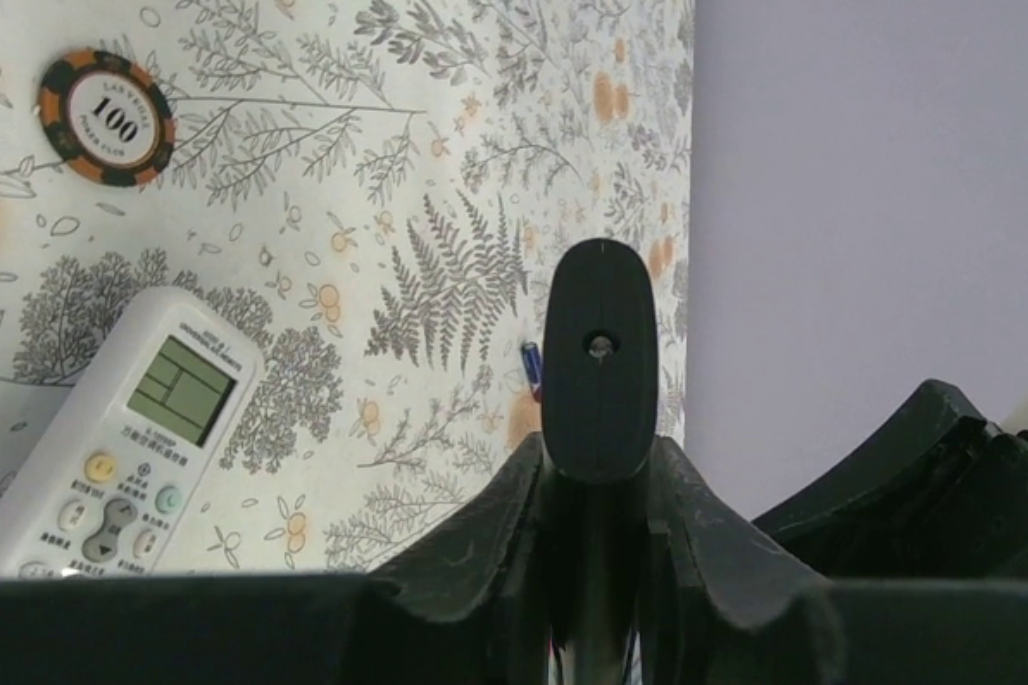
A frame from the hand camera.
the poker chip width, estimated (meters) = 0.04
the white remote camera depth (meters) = 0.21
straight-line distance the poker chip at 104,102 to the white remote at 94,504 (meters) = 0.12
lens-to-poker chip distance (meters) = 0.22
